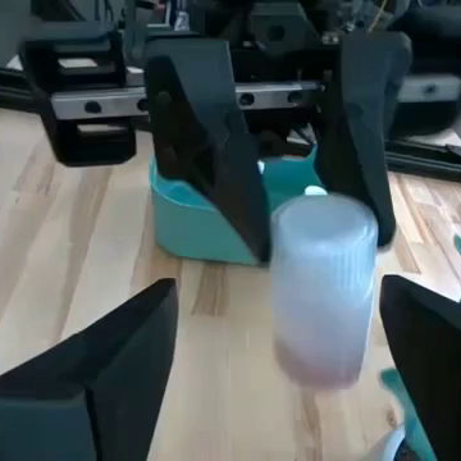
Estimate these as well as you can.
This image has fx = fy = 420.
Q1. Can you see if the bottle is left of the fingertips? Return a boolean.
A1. False

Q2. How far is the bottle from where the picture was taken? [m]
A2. Around 0.112 m.

